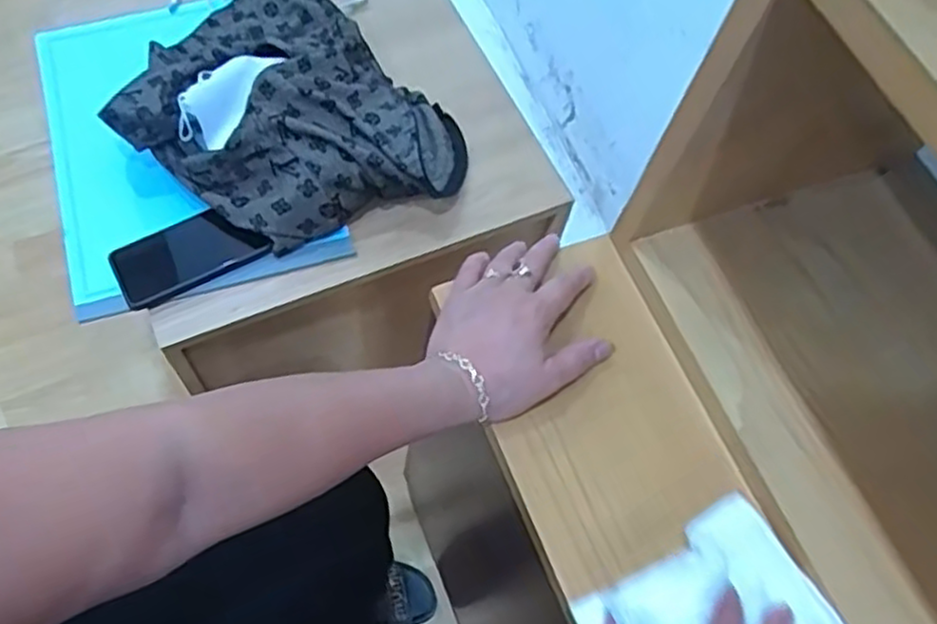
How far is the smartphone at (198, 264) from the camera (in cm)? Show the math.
Edges: (126, 303), (270, 241)
Physical span across the line of sight ≈ 16.6 cm
Span in pixels = √((270 − 126)² + (303 − 241)²) = 157 px
Focal length ≈ 730 px
Depth = focal length × physical span / span in pixels = 730 × 16.6 / 157 = 77.2 cm
